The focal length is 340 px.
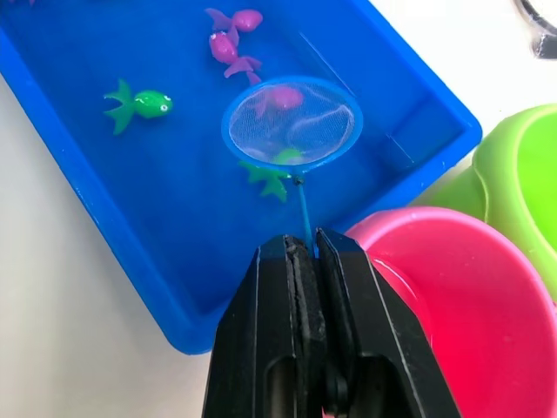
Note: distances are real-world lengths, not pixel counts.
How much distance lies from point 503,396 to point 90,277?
0.717 feet

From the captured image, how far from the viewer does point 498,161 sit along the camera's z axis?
178 mm

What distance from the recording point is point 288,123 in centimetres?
19.2

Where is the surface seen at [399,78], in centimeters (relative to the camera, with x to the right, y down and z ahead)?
(7.5, -7.9, 20.9)

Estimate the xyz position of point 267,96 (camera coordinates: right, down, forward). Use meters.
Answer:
(-0.006, -0.063, 0.194)

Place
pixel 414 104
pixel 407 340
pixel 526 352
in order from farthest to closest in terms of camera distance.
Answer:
1. pixel 414 104
2. pixel 526 352
3. pixel 407 340

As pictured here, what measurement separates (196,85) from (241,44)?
0.170 ft

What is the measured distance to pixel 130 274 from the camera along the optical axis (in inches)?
5.29

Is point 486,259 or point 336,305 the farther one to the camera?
point 486,259

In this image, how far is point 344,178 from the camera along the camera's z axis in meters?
0.235

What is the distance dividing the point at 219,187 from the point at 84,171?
83mm

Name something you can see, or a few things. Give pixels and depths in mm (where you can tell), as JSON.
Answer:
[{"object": "green fish", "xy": [270, 177]}, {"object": "pink fish", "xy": [283, 97], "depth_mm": 195}, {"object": "net", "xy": [291, 121]}]

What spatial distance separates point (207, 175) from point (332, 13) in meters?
0.135

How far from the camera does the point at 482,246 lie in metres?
0.156

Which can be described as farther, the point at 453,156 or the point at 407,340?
the point at 453,156

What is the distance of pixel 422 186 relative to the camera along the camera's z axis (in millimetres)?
180

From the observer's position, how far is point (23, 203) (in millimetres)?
204

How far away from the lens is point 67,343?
0.186m
